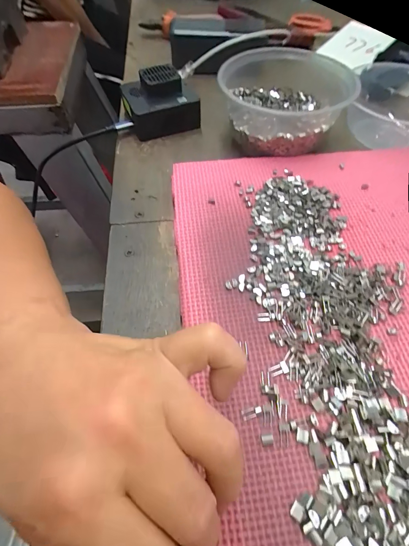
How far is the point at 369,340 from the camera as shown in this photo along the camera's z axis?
19.9 centimetres

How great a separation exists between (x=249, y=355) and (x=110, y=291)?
0.394ft

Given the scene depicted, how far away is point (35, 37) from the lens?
56.8cm

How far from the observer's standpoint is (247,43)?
1.190ft

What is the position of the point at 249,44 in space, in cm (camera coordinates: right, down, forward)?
(5.4, -27.1, 36.0)

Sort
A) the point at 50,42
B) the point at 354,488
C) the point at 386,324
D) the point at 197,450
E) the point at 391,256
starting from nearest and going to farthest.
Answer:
the point at 197,450 → the point at 354,488 → the point at 386,324 → the point at 391,256 → the point at 50,42

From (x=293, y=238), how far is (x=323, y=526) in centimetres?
18.4

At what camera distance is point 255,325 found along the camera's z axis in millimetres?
212

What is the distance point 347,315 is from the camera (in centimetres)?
20.9

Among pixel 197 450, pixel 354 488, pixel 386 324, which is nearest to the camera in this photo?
pixel 197 450

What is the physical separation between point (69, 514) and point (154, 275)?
17.7 centimetres

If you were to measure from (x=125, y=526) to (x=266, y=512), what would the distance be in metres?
0.096

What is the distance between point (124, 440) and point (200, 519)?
0.132 feet

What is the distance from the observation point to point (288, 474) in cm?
16.5

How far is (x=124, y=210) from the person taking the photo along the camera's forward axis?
0.289 m

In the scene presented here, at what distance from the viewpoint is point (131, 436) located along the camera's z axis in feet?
0.327

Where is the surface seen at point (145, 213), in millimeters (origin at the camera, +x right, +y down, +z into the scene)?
(-57, -57, 291)

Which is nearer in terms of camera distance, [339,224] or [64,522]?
[64,522]

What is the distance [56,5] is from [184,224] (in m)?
0.924

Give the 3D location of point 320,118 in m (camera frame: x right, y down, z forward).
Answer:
(0.124, -0.165, 0.323)

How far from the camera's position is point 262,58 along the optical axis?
1.160 ft

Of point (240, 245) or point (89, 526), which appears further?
point (240, 245)

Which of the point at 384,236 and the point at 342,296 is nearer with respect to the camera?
the point at 342,296
